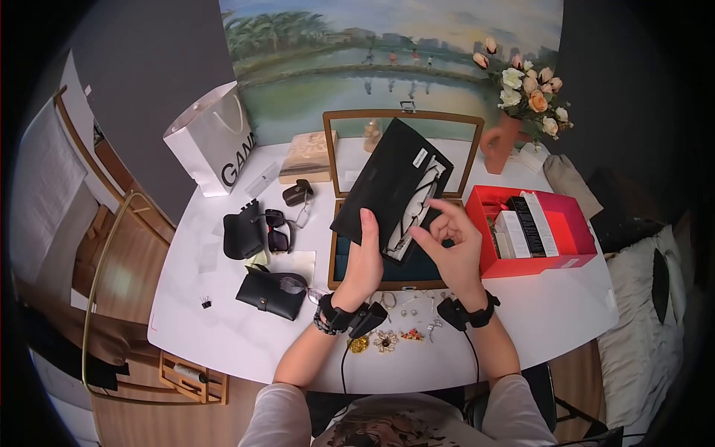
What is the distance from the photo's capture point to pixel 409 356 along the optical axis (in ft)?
1.372

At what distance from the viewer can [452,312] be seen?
1.116 feet

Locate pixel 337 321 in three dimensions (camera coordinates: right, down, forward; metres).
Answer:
(-0.032, 0.123, 0.306)

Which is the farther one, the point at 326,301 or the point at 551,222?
the point at 551,222

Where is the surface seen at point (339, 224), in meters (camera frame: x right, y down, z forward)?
(-0.024, -0.011, 0.268)

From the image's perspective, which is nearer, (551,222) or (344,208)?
(344,208)

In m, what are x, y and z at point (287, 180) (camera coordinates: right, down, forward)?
(-0.240, -0.177, 0.716)

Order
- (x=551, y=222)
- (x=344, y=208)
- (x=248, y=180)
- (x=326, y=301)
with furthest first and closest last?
1. (x=248, y=180)
2. (x=551, y=222)
3. (x=326, y=301)
4. (x=344, y=208)

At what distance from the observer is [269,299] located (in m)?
0.478

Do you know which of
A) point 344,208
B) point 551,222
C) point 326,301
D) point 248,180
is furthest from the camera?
point 248,180

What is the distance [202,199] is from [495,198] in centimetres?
97.4

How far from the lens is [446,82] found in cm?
63.0

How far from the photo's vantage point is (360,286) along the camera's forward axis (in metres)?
0.284

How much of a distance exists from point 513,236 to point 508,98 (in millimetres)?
374

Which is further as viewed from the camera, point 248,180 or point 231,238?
point 248,180

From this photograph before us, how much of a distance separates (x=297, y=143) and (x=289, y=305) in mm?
586

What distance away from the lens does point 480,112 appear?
688 mm

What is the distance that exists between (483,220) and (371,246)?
13.89 inches

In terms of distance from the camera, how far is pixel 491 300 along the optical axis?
30.6 centimetres

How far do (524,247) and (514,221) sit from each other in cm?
7.2

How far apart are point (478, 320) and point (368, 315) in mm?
173

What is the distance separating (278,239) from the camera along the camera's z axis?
0.601 m

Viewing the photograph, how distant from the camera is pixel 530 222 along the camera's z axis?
0.463 meters
